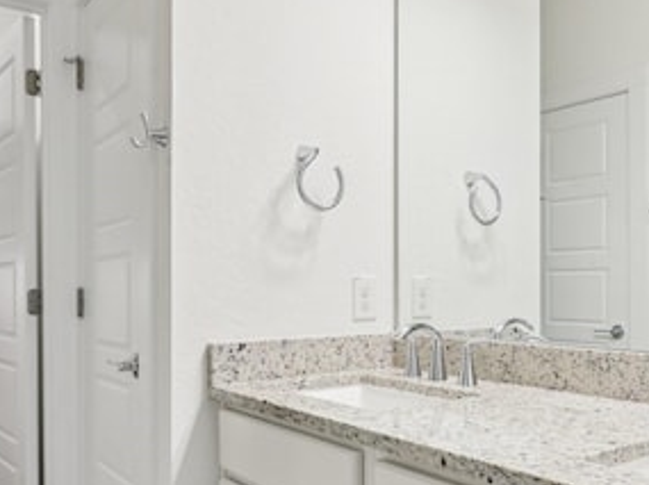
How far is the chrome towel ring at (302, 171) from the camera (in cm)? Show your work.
Edge pixels: (317, 147), (318, 212)
Physical span ≈ 16.5 cm
Span in pixels = √((318 - 317)² + (212 - 147)²) = 65 px
Focal length ≈ 700 px
Depth = focal length · physical span / span in pixels = 700 · 16.5 / 65 = 177.7 cm
